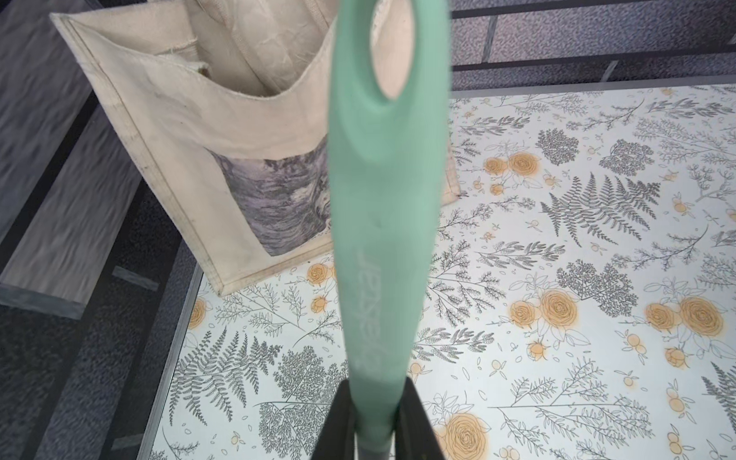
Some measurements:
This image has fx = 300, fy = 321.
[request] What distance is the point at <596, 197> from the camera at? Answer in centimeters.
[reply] Approx. 40.5 cm
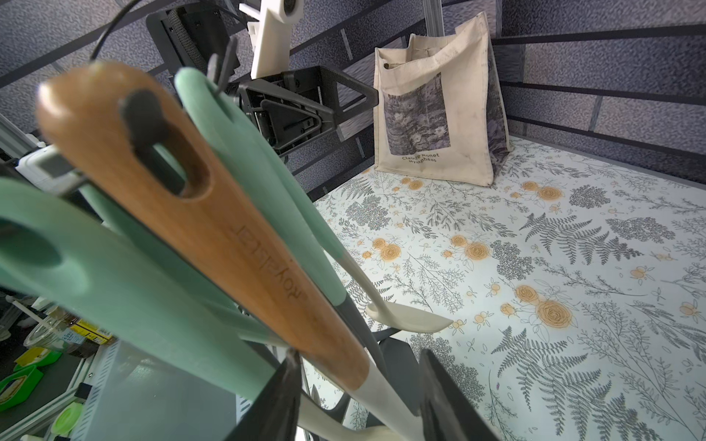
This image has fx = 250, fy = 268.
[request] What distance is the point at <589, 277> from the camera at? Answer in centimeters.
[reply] Approx. 37.6 cm
